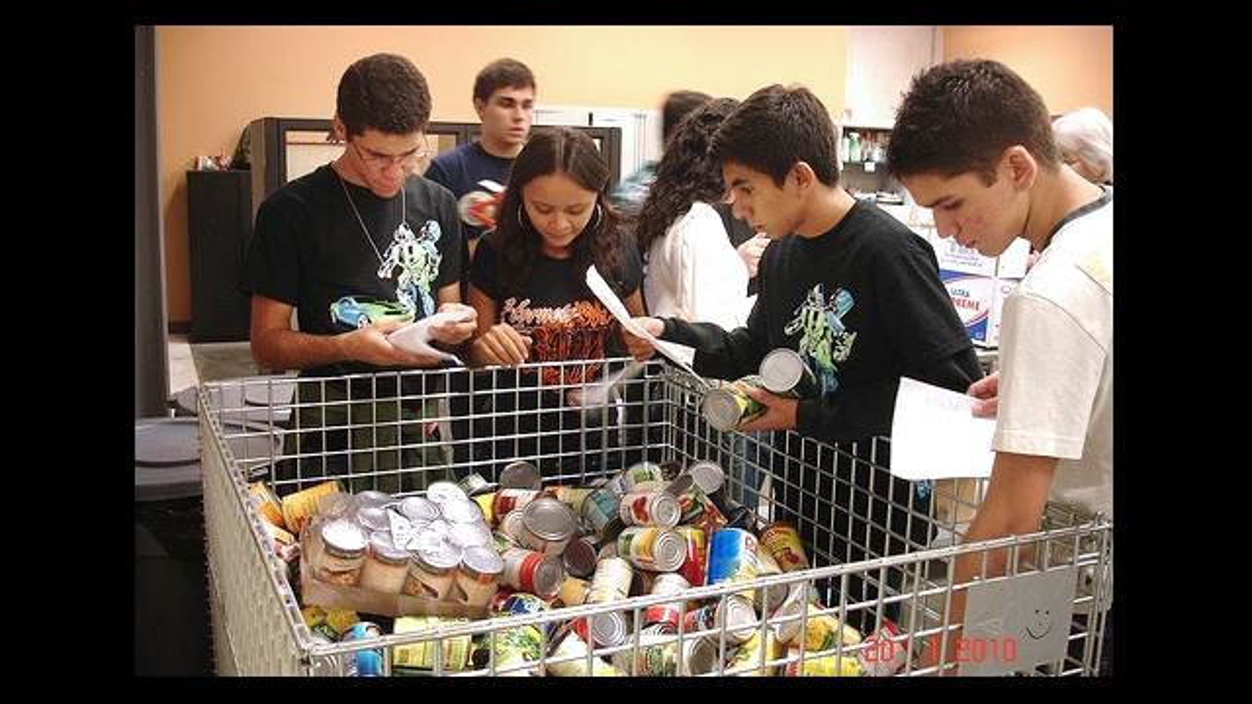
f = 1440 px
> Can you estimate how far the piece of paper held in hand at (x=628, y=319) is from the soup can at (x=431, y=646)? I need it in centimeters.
88.0 cm.
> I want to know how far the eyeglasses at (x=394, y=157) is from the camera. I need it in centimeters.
255.7 cm.
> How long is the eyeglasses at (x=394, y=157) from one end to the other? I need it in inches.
5.1 in.
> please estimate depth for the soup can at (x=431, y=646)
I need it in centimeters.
154.9 cm.
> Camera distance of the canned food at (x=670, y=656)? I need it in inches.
62.9 in.
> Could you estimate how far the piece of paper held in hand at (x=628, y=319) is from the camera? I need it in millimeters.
2320 mm.
